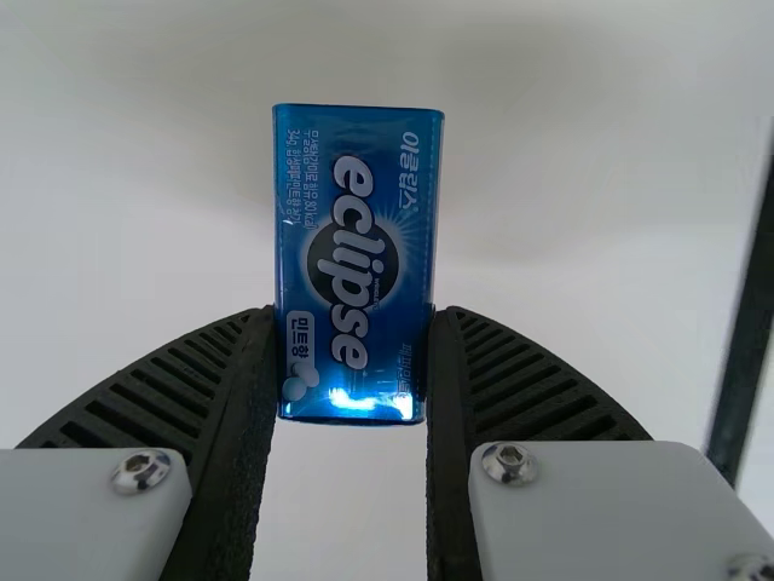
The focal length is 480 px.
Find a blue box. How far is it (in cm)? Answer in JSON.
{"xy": [356, 168], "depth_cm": 10.2}
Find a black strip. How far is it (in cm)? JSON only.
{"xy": [756, 301], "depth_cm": 19.6}
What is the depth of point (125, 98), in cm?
18.3
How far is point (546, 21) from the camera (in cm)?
17.8
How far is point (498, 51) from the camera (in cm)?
18.0
